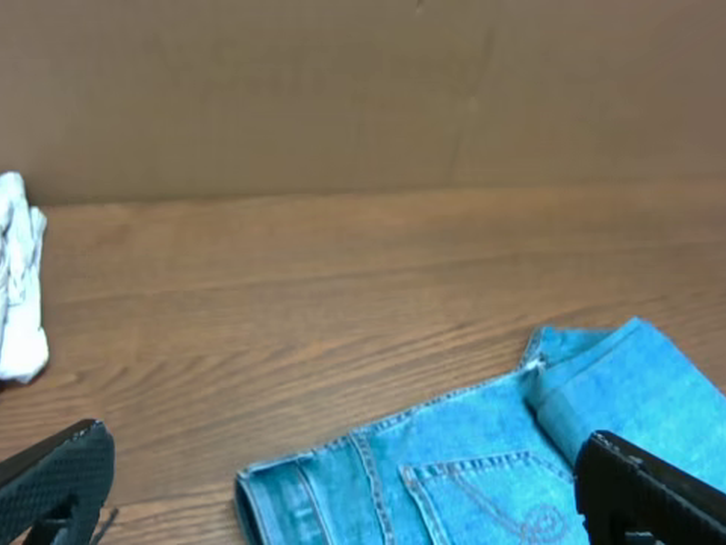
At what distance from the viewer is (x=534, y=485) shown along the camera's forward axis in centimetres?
37.4

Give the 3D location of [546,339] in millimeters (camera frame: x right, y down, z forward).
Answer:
(177, 65, 479)

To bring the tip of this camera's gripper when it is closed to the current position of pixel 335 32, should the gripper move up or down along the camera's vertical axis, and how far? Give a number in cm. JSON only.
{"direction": "up", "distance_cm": 29.3}

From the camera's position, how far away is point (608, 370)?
42.4 centimetres

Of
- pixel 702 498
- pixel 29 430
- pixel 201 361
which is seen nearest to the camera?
pixel 702 498

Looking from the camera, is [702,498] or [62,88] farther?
[62,88]

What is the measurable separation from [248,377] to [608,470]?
14.74 inches

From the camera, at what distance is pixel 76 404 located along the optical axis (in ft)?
1.259

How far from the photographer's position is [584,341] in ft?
1.610

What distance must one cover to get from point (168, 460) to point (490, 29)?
561 mm

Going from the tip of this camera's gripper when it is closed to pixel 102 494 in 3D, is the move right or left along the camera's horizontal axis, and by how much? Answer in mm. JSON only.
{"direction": "left", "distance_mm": 46}

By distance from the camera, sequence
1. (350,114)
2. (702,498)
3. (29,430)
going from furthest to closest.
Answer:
1. (350,114)
2. (29,430)
3. (702,498)

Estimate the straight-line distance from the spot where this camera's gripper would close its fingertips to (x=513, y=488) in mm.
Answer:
322

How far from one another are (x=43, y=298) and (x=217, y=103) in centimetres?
27.2

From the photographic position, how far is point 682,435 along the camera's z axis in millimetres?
388

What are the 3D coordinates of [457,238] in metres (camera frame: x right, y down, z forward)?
(0.120, -0.043, 0.631)

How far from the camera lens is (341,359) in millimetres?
457

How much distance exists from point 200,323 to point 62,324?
123mm

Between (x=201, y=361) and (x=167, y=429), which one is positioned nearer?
(x=167, y=429)

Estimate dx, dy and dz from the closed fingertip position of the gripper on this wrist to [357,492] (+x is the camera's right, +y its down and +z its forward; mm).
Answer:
(0, 112, 229)

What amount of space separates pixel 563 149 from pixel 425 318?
1.303ft

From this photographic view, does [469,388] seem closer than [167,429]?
No

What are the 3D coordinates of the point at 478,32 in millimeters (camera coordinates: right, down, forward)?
(135, -280, 576)

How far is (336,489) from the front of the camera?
322mm

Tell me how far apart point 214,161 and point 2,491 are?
56.9 centimetres

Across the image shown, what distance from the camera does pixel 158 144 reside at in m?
0.558

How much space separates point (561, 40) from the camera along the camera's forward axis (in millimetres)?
614
